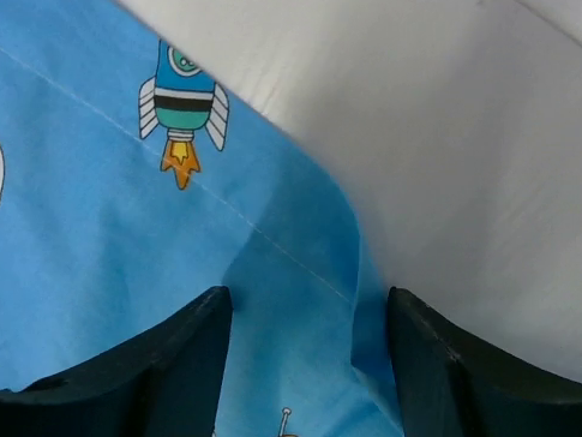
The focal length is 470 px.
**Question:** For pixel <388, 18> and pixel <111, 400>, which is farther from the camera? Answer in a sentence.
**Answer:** It's pixel <388, 18>.

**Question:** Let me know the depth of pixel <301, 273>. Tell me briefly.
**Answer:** About 14.4 centimetres.

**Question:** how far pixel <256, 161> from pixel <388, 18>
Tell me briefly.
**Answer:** Around 5.3 centimetres, point to point.

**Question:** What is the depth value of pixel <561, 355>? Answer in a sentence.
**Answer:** I'd say 14.1 centimetres.

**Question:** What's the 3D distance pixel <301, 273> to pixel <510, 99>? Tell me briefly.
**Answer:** Around 7.6 centimetres, point to point.

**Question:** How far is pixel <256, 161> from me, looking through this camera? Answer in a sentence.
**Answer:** It's about 14.0 centimetres away.

